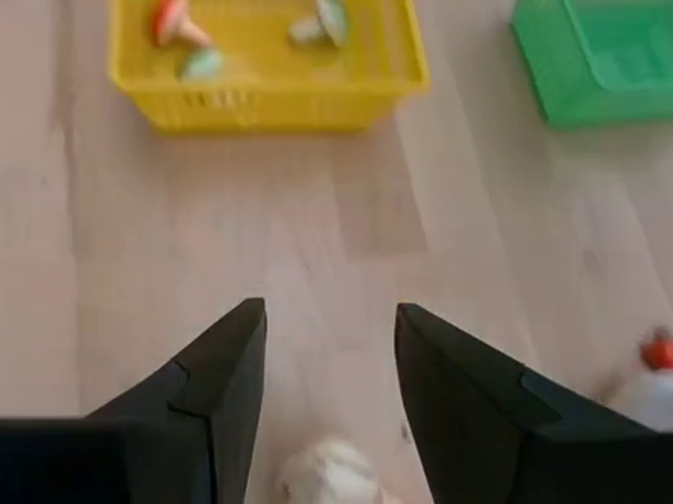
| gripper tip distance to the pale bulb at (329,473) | 115 mm |
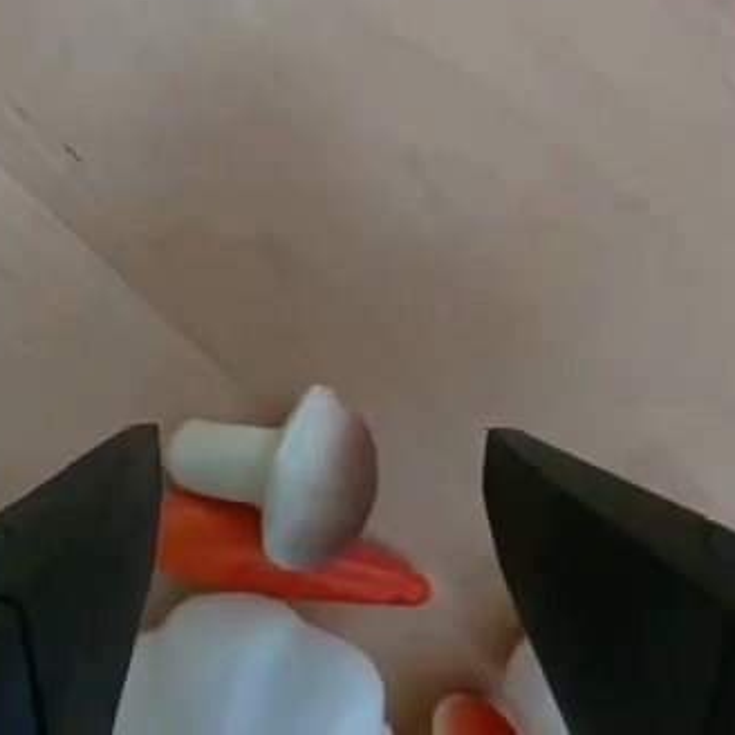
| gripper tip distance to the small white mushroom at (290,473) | 10 mm |
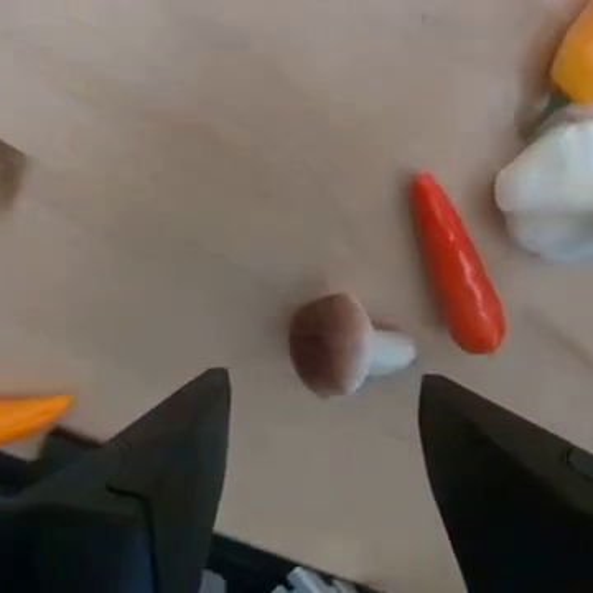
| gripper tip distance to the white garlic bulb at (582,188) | 75 mm |
